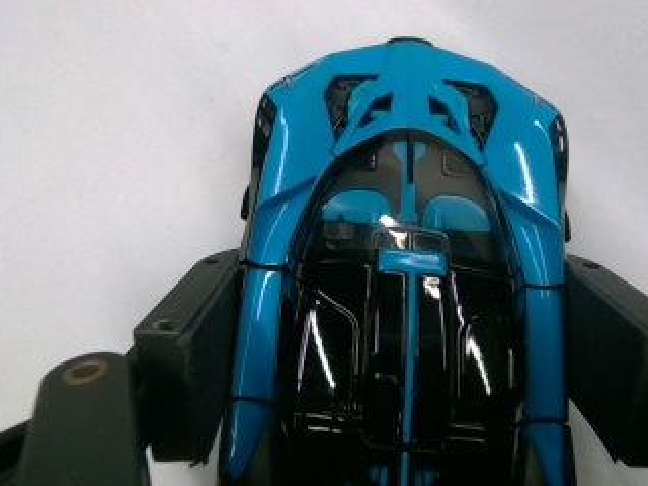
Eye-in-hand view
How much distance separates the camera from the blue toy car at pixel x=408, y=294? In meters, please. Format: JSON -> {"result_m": 0.073}
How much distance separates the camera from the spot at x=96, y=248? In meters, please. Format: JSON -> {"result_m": 0.113}
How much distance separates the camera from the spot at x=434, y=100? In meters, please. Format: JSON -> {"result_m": 0.082}
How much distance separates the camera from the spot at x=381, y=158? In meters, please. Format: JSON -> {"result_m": 0.081}
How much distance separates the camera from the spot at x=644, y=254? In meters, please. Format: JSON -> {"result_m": 0.105}
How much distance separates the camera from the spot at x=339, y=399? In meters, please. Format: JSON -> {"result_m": 0.073}
